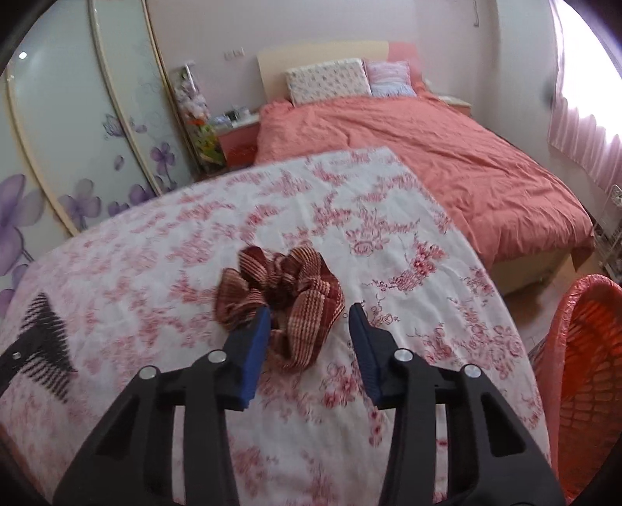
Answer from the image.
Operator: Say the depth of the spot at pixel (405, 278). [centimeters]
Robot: 17.3
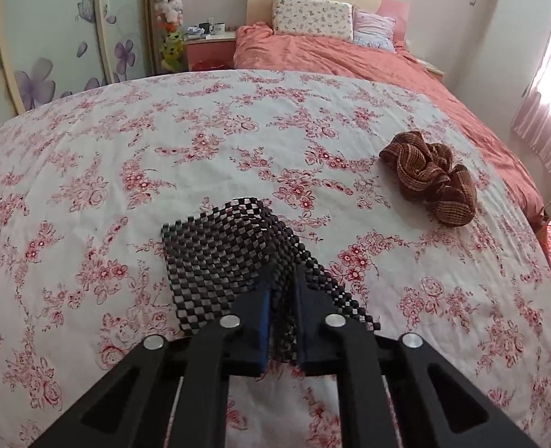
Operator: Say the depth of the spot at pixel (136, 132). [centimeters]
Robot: 21.4
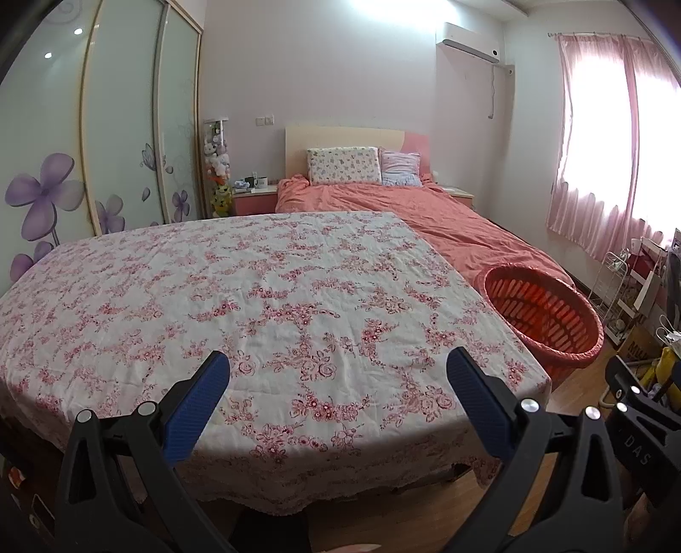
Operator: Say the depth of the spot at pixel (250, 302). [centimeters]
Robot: 32.3
